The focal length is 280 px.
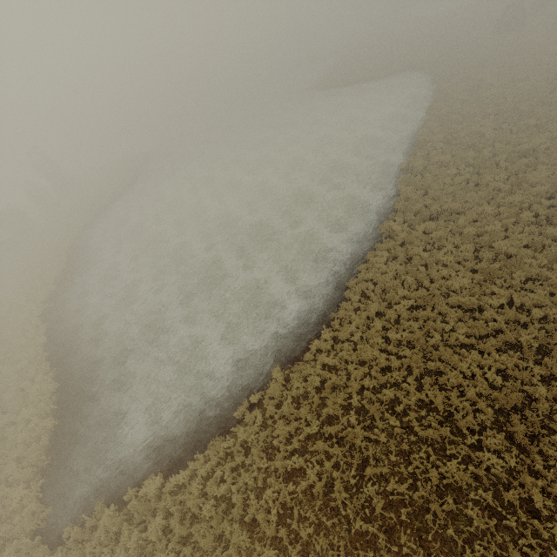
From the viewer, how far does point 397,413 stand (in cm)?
1002

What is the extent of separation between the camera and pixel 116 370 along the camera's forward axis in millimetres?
16078

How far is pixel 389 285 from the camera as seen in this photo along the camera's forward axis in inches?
533

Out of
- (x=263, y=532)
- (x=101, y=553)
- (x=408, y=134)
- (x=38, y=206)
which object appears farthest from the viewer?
(x=38, y=206)

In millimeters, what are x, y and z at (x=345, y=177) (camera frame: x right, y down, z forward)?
(5786, -8698, 23891)

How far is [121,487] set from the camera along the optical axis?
11.3m

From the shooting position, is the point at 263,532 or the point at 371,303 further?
the point at 371,303

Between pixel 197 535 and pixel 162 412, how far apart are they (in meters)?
5.48

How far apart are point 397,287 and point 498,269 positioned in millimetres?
4323

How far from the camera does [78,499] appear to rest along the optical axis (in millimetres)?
11547

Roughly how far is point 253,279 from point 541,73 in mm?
31579

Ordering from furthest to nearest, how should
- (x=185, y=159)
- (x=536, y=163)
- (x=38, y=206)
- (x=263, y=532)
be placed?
(x=38, y=206) > (x=185, y=159) > (x=536, y=163) > (x=263, y=532)

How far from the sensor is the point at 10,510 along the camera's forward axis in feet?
38.1

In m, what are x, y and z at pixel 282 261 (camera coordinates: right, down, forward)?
(0.26, -1.13, 18.56)

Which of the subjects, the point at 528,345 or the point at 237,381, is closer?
the point at 528,345

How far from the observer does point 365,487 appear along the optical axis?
868cm

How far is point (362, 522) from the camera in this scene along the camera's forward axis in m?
7.98

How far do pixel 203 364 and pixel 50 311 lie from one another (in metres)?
17.2

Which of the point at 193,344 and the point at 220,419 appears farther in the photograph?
the point at 193,344

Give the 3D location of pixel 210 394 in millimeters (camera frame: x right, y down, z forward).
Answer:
(-3212, 5463, 13094)
